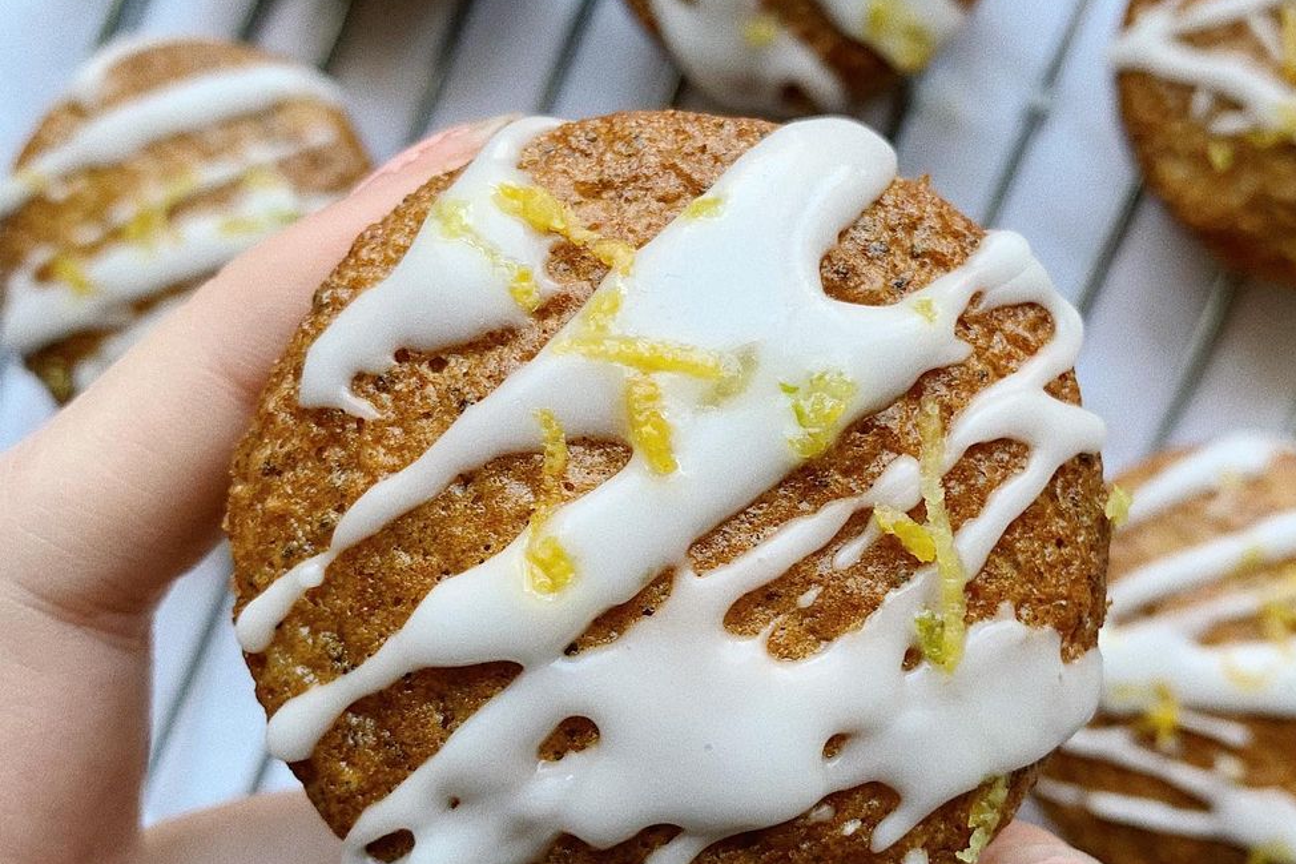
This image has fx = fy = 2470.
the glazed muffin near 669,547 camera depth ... 0.179 metres
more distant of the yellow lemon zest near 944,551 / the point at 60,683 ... The point at 60,683
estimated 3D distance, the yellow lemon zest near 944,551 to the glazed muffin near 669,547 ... 0.020 metres
